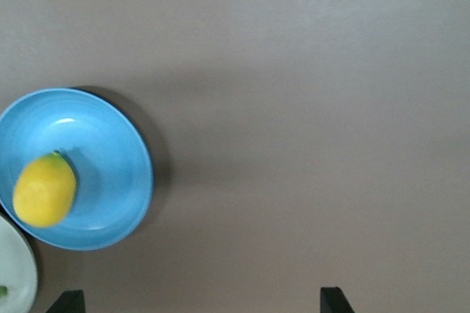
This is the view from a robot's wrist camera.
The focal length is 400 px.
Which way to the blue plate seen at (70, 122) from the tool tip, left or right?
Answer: Left, I think.
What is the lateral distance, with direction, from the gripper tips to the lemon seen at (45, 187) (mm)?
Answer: Best guess: 187 mm to the left.
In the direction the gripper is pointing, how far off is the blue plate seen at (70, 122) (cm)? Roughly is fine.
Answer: Roughly 31 cm ahead of the tips.
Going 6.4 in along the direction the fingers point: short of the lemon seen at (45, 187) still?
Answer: Yes.
